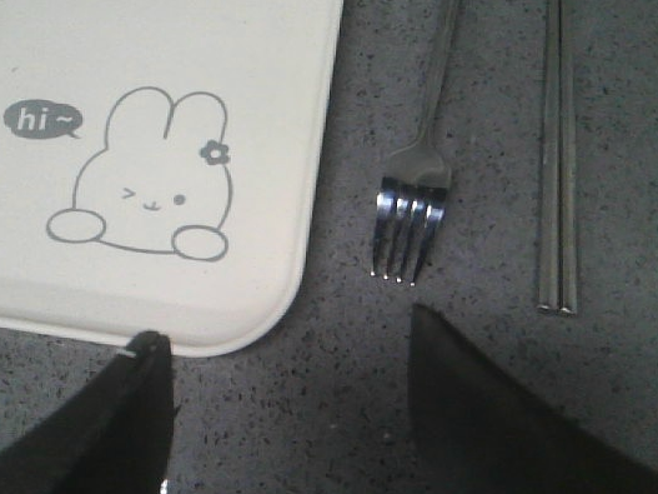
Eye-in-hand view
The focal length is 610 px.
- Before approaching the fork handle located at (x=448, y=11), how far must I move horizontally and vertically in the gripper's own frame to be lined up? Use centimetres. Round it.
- Go 7 cm right and 5 cm up.
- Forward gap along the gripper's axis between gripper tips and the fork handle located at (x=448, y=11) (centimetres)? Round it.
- Roughly 18 cm.
